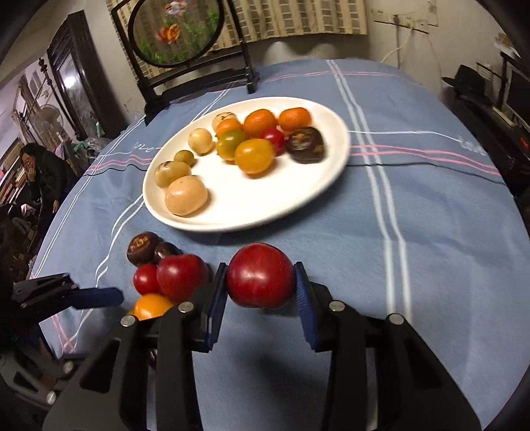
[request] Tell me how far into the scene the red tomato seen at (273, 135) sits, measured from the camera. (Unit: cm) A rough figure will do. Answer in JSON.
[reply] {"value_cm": 22}
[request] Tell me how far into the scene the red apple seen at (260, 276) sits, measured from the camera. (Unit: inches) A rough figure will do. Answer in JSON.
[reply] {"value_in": 4}
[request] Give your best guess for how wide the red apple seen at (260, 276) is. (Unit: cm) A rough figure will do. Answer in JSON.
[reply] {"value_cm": 4}
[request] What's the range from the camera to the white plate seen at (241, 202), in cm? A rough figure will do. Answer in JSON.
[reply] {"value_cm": 20}
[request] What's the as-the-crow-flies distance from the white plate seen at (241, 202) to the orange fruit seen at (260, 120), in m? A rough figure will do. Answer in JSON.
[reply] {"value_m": 0.11}
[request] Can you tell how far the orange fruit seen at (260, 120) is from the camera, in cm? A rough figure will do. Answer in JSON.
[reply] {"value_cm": 23}
